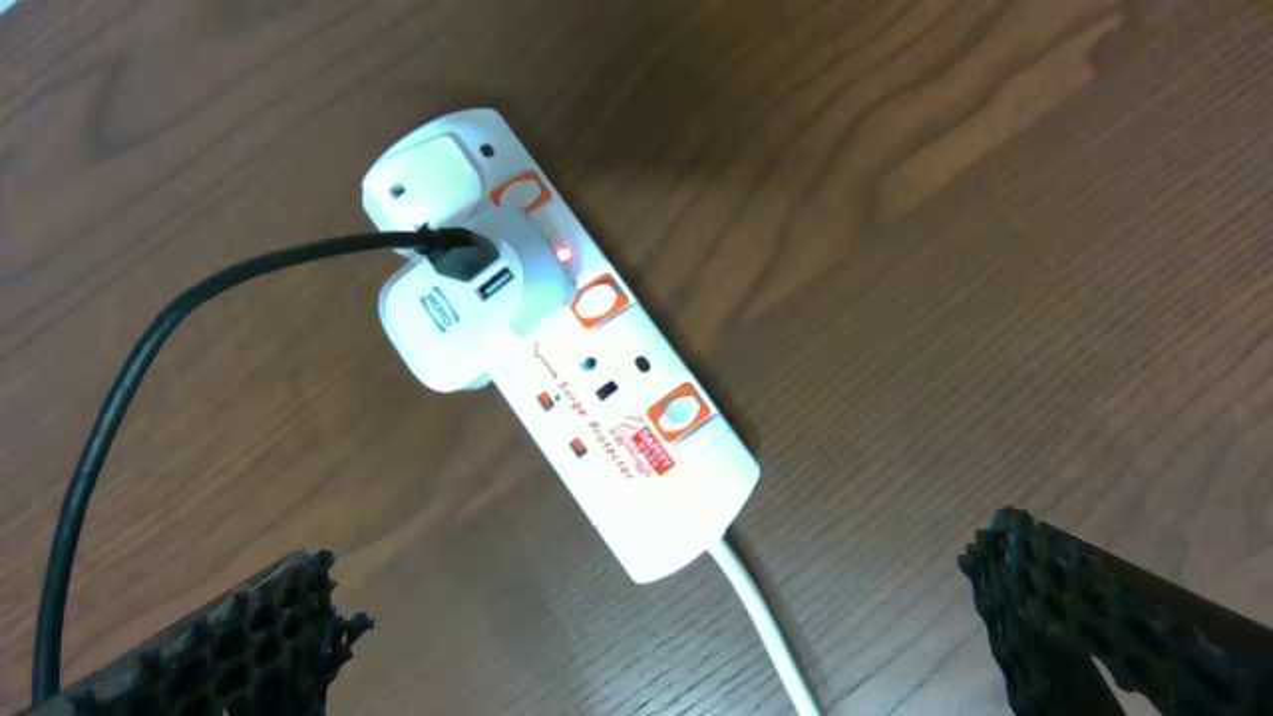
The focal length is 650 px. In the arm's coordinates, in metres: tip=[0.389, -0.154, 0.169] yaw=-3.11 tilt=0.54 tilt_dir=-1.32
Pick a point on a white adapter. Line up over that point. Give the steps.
White adapter: at (514, 311)
Spot straight below the gripper: (685, 487)
Offset right in the picture ≈ -0.058 m
Offset up in the picture ≈ 0.064 m
Picture right, in the arm's axes = (cos(yaw), sin(yaw)) = (cos(-3.11), sin(-3.11)) = (-1.000, -0.032)
Picture up, in the arm's axes = (-sin(yaw), cos(yaw)) = (0.032, -1.000)
Move = offset right · picture right + offset up · picture up = -0.058 · (-1.000, -0.032) + 0.064 · (0.032, -1.000) = (0.060, -0.062) m
Goal = tip + move = (0.389, -0.154) + (0.060, -0.062) = (0.449, -0.216) m
Length of the move = √(0.060² + (-0.062)²) = 0.086 m
Already lined up (within 0.02 m)? 0.086 ≥ 0.02, so no
